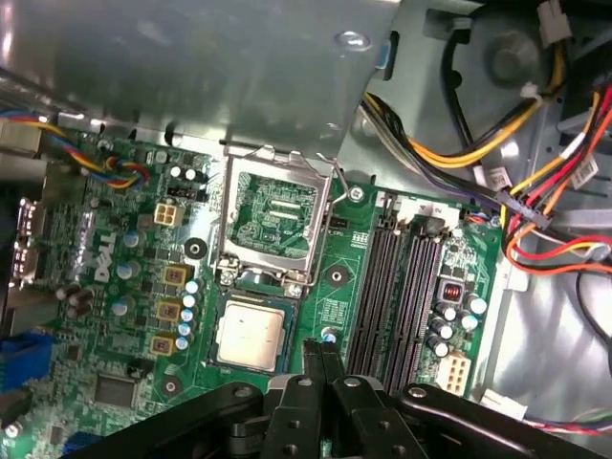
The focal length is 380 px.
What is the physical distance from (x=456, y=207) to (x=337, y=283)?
71 mm

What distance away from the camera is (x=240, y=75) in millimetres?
95

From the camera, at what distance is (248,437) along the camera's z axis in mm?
94

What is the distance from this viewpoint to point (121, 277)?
19.9 centimetres

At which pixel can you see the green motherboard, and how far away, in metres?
[135,288], 0.200 metres

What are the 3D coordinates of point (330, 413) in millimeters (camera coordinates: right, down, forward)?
(8, 52, 111)

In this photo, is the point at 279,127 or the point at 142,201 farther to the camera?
the point at 142,201

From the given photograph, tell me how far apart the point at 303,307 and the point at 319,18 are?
156mm

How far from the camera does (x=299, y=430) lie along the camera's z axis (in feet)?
0.269

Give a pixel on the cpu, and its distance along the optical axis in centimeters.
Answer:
(251, 335), 19.2 centimeters

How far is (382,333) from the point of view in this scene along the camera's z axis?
0.193 meters

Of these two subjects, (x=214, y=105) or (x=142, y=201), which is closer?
(x=214, y=105)

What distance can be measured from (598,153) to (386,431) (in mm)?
200

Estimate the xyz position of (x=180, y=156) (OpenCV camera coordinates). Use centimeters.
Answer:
(-6.4, -4.2, 19.6)

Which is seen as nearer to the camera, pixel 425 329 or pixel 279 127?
pixel 279 127

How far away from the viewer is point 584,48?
18.5 centimetres

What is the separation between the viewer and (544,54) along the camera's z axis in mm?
200

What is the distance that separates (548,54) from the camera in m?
0.198
